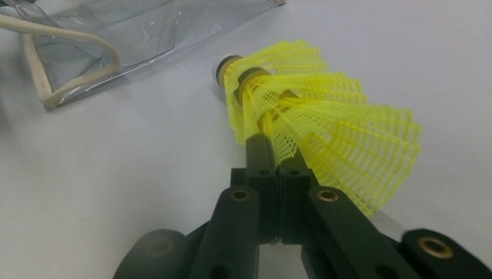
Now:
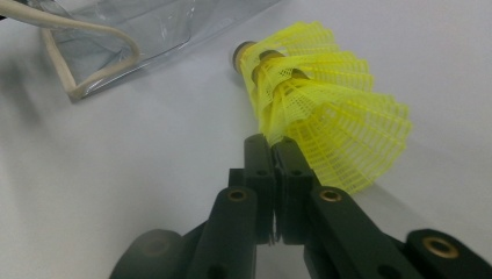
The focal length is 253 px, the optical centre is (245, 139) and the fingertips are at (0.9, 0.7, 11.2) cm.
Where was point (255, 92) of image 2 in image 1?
[240, 113]
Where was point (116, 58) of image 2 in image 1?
[97, 64]
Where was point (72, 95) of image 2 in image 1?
[46, 104]
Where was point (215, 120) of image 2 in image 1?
[196, 136]
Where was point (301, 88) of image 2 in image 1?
[292, 110]
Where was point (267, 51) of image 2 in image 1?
[252, 69]
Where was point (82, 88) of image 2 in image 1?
[58, 96]
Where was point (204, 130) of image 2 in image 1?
[184, 147]
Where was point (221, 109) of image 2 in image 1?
[202, 125]
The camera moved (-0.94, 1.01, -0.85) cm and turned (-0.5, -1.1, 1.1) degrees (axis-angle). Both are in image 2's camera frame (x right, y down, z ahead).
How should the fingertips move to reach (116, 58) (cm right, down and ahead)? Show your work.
Same point in image 1: (97, 64)
Lens distortion: small, but the point shifts too little to triangulate reliably
Depth ≈ 23.7 cm
Right of the camera = (x - centre x) × depth / focal length = (116 - 245) × 23.7 / 253 = -12.1 cm
Down from the camera = (y - centre y) × depth / focal length = (58 - 139) × 23.7 / 253 = -7.6 cm
From the fingertips = (right, down, depth) - fingertips = (-12.1, -7.6, 23.7) - (0.9, 0.7, 11.2) = (-13.0, -8.3, 12.5) cm
Between the fingers? no
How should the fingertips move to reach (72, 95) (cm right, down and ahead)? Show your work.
Same point in image 1: (46, 104)
Lens distortion: small
Without the rotation = (46, 104) rotated by (0.5, 1.1, -1.1) degrees = (53, 106)
Disparity in x = 53 - 72 = -19 px
Pixels from centre = 53 - 245 = -192 px
Depth = (focal length × move right - pixels from centre × move ahead) / disparity = (253 × (-0.94) - (-192) × (-0.85)) / (-19) = (-237.82 - 163.2) / (-19) = -401.02 / (-19) = 21.1 cm
Right of the camera ≈ -14.6 cm
Down from the camera ≈ -3.6 cm
From the fingertips = (right, down, depth) - fingertips = (-14.6, -3.6, 21.1) - (0.9, 0.7, 11.2) = (-15.5, -4.3, 9.9) cm
Between the fingers? no
